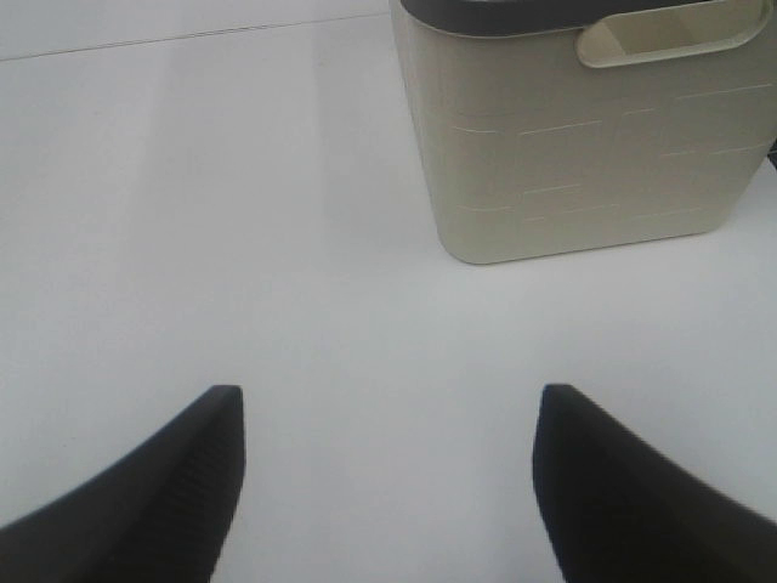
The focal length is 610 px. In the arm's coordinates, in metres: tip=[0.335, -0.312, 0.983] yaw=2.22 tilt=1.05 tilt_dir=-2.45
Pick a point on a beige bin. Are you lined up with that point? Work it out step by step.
Beige bin: pixel (584, 157)
Where the gripper would land if lowered straight down: below the image
Error right in the image ≈ 0.111 m
Error up in the image ≈ 0.224 m
Image right, in the arm's axes = (cos(yaw), sin(yaw)) = (cos(2.22), sin(2.22)) = (-0.605, 0.797)
Image up, in the arm's axes = (-sin(yaw), cos(yaw)) = (-0.797, -0.605)
Move = error right · image right + error up · image up = 0.111 · (-0.605, 0.797) + 0.224 · (-0.797, -0.605) = (-0.246, -0.047) m
Goal = tip + move = (0.335, -0.312) + (-0.246, -0.047) = (0.089, -0.359) m
Length of the move = √((-0.246)² + (-0.047)²) = 0.250 m
Lined up (within 0.02 m)? 0.250 ≥ 0.02, so no
